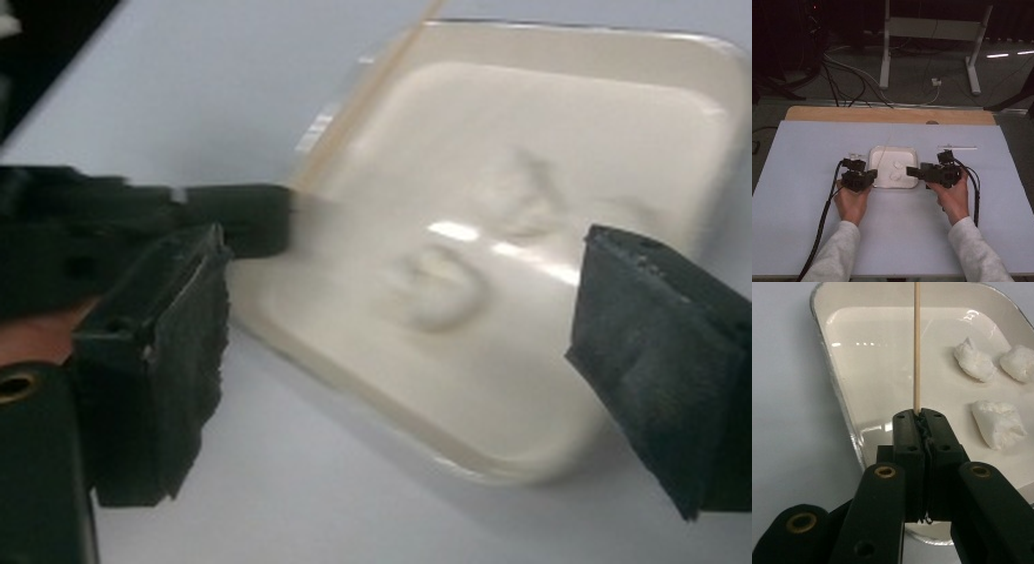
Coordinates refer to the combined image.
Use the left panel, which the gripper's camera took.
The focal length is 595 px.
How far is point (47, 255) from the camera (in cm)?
16.8
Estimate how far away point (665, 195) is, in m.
0.180
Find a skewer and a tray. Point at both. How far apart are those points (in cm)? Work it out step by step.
Skewer: at (407, 39), depth: about 25.6 cm
Tray: at (527, 448), depth: about 16.2 cm
Difference across the image: about 14.5 cm
Depth difference = 25.6 - 16.2 = 9.4 cm
Straight-line distance = sqrt(difference across the image^2 + depth difference^2) = sqrt(14.5^2 + 9.4^2) = 17.3 cm
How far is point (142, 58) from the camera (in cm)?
41.8
